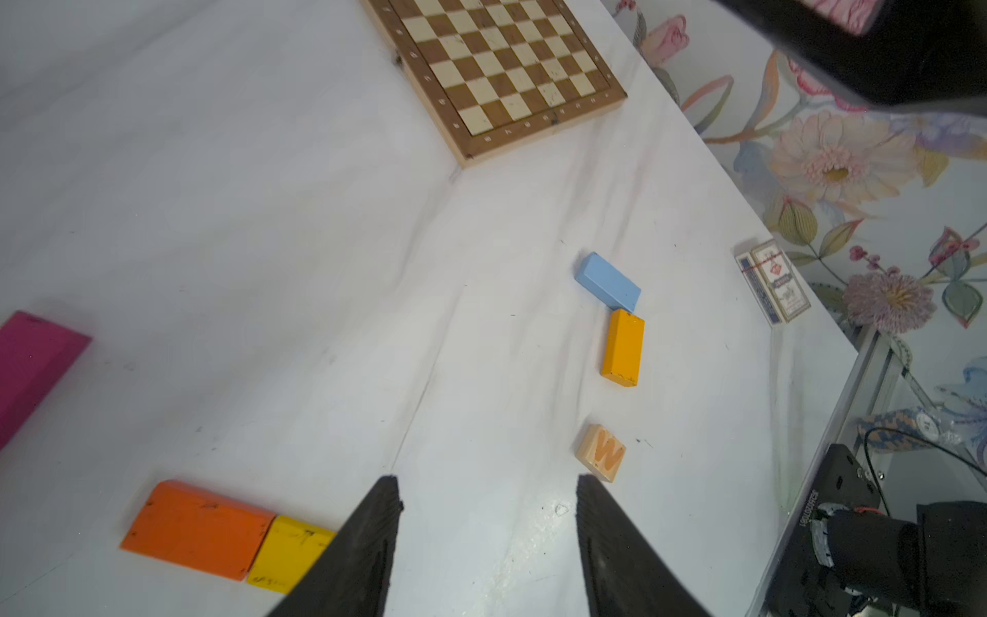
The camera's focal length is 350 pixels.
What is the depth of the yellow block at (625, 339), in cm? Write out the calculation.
Physical size ≈ 6.2 cm
Edge pixels: (618, 383), (630, 313)
Size in the image = √((630 - 618)² + (383 - 313)²) = 71 px
Distance from the camera = focal length × physical size / size in the image = 350 × 6.2 / 71 = 30.6 cm
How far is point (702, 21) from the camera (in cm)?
46.9
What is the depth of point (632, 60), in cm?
46.3
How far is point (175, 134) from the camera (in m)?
0.24
